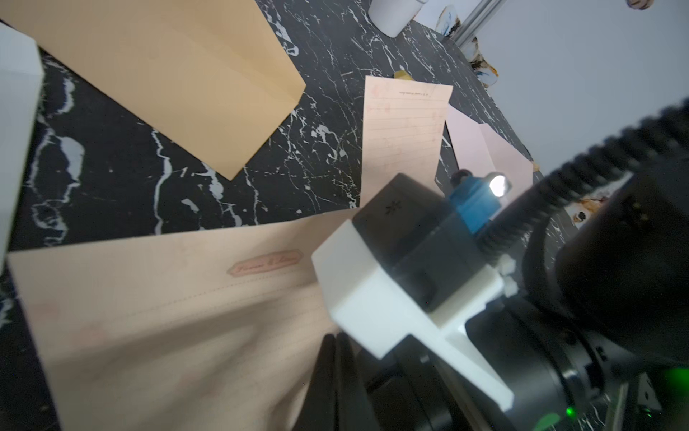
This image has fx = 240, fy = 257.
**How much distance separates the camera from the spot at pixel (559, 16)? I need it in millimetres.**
523 millimetres

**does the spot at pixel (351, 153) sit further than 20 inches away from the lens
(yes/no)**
no

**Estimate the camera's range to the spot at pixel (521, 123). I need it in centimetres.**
60.5 centimetres

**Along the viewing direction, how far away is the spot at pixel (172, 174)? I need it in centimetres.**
15.7 centimetres

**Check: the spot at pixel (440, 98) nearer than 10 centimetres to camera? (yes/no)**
no

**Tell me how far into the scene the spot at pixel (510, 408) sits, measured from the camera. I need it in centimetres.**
10.1 centimetres

